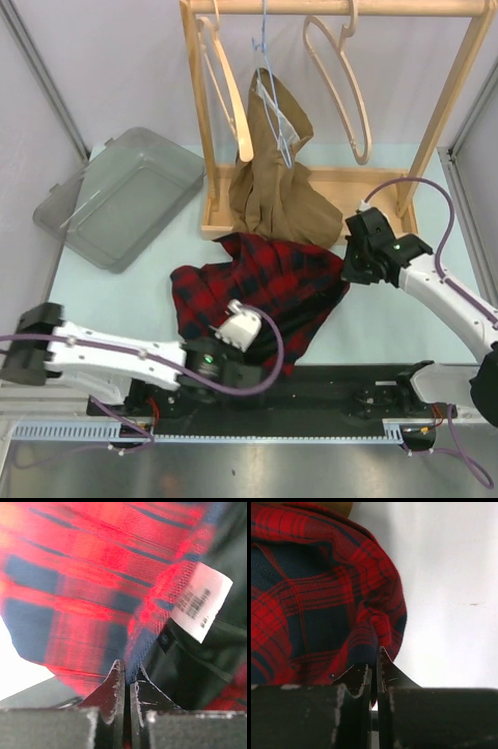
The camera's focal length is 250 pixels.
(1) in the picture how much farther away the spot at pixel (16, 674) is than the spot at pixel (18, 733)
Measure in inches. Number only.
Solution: 10.9
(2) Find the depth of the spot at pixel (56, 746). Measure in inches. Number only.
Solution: 1.2
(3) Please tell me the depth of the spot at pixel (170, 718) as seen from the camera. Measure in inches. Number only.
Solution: 1.3
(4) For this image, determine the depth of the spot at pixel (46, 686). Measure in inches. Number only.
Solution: 11.7
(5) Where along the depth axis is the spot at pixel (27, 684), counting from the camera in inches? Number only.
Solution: 12.0
